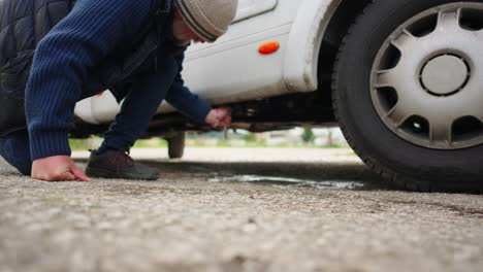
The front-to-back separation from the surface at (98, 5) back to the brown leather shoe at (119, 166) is 0.42 m.
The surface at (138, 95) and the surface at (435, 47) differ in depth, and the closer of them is the surface at (435, 47).
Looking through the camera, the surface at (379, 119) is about 1.98 m away.
